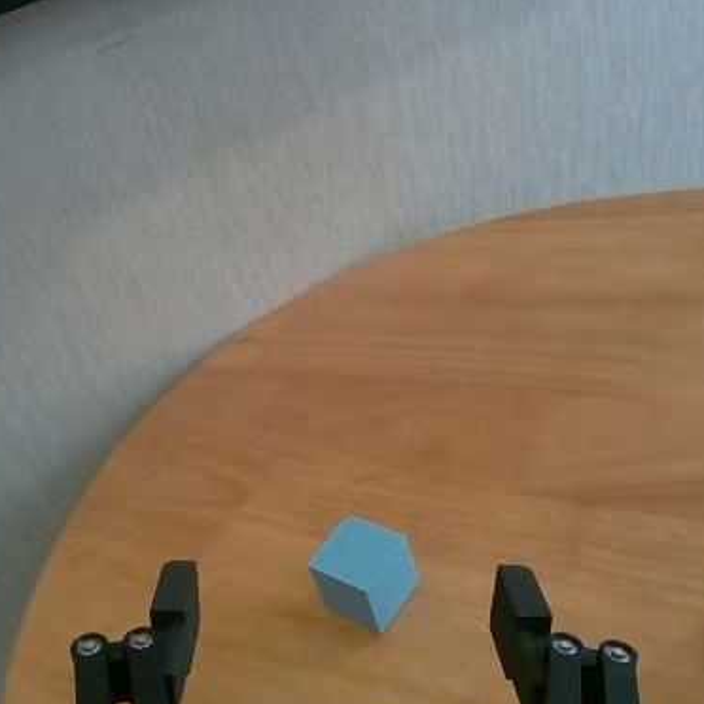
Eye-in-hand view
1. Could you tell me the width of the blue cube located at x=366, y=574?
around 4.2 cm
